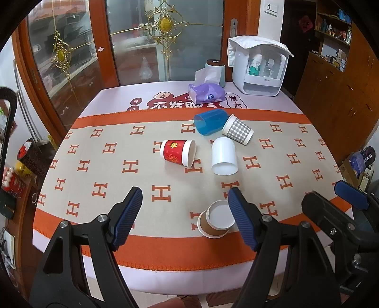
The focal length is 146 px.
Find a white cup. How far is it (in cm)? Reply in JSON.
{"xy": [223, 156], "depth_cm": 34.9}
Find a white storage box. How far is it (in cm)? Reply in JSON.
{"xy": [258, 69], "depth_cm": 57.2}
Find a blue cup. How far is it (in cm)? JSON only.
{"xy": [210, 122], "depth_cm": 44.4}
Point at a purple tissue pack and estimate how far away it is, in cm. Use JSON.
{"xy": [206, 92], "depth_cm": 57.2}
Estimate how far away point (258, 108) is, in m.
0.595
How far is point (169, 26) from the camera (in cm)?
54.6
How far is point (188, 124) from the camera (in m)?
0.513
